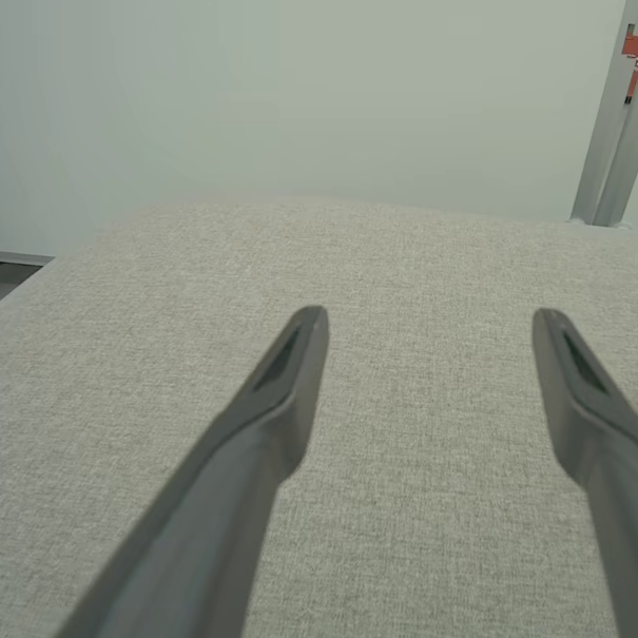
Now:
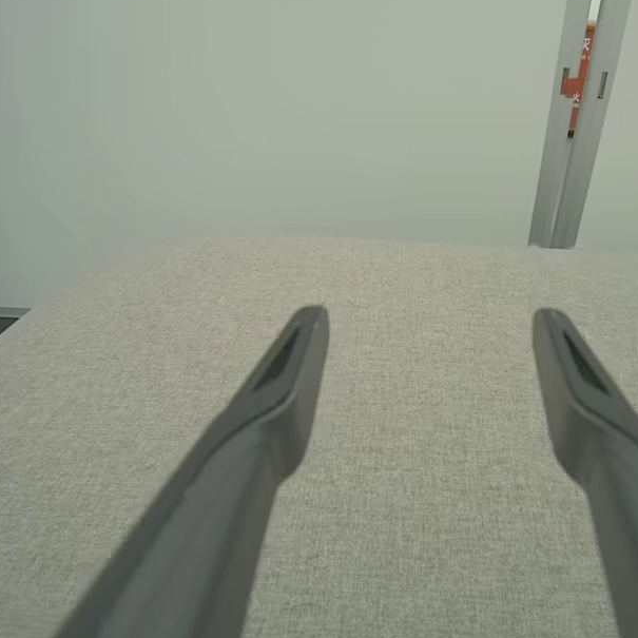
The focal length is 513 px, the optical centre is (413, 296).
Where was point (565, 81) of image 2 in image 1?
[629, 39]
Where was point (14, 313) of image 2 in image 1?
[35, 261]
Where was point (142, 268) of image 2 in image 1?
[163, 228]
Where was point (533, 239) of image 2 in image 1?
[578, 207]
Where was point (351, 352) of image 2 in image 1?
[393, 341]
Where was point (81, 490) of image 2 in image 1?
[86, 494]
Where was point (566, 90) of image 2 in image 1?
[629, 49]
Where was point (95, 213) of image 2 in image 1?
[116, 161]
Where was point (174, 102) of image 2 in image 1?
[201, 44]
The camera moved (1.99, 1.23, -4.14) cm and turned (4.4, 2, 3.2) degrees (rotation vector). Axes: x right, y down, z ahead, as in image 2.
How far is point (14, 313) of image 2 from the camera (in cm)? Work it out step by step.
In image 1: (35, 261)
Lens distortion: too large to triangulate
Depth by eye ≈ 88.6 cm
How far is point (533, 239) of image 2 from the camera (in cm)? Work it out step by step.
In image 1: (578, 207)
Lens distortion: small
Corrected for the turn = (578, 207) rotated by (-4.4, -2, -3.2) degrees = (553, 239)
Shift in x = 553 − 533 = 20 px
Pixels from centre = 553 − 413 = 140 px
Depth = (focal length × move right − pixels from centre × move ahead) ÷ shift = (513 × 1.99 − 140 × (-4.14)) ÷ 20 = (1020.87 − (-579.6)) ÷ 20 = 1600.47 ÷ 20 = 80.0 cm
